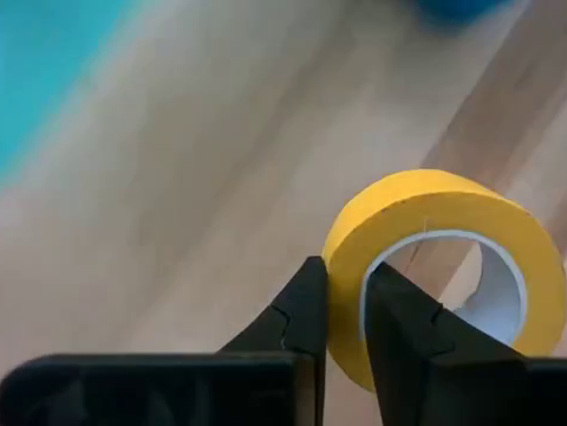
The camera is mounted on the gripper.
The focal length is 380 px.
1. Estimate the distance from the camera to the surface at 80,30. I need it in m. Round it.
0.17 m
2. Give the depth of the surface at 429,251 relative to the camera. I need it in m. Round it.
0.18 m
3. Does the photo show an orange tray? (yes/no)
no
